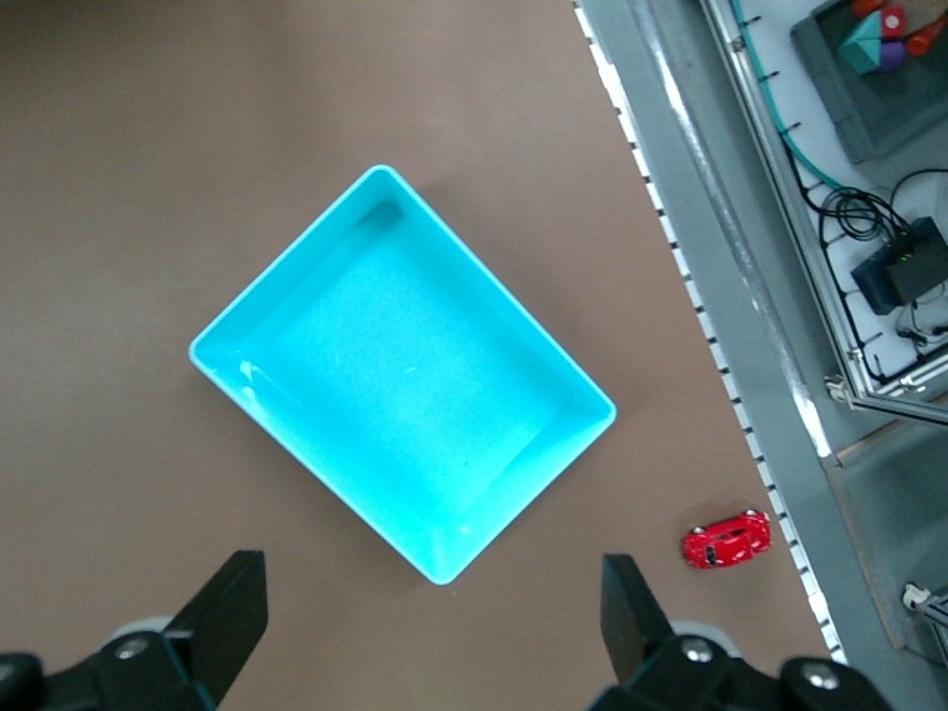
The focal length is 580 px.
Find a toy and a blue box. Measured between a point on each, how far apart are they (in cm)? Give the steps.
Toy: at (722, 544), depth ≈ 64.9 cm
Blue box: at (387, 359), depth ≈ 61.3 cm
Difference across the image ≈ 43.0 cm
Depth difference = 64.9 - 61.3 = 3.6 cm
Total distance = √(difference across the image² + depth difference²) = √(43.0² + 3.6²) = 43.2 cm
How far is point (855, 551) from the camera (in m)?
1.56
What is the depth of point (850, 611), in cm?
157.5
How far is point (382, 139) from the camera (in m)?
0.59
